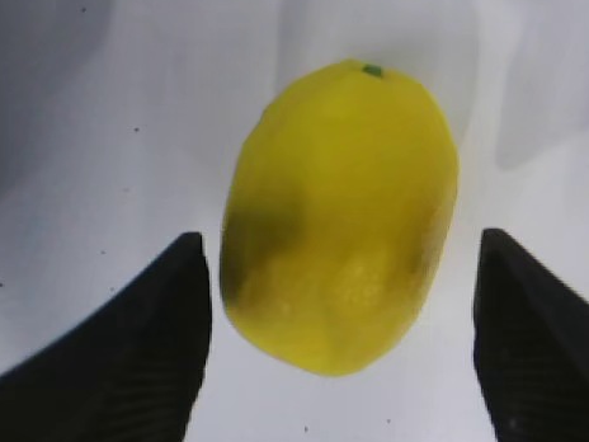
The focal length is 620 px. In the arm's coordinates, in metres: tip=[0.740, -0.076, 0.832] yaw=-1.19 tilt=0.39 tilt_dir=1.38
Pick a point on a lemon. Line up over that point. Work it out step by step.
Lemon: at (340, 217)
Spot straight below the gripper: (337, 273)
Error right in the picture ~ 0.000 m
Error up in the picture ~ 0.012 m
Picture right, in the arm's axes = (cos(yaw), sin(yaw)) = (cos(-1.19), sin(-1.19)) = (0.372, -0.928)
Picture up, in the arm's axes = (-sin(yaw), cos(yaw)) = (0.928, 0.372)
Move = error right * picture right + error up * picture up = 0.000 * (0.372, -0.928) + 0.012 * (0.928, 0.372) = (0.011, 0.004) m
New position = tip + move = (0.740, -0.076) + (0.011, 0.004) = (0.751, -0.072) m
Distance to move = sqrt(0.011**2 + 0.004**2) = 0.012 m
Lined up before the move (within 0.02 m)? 0.012 < 0.02, so yes
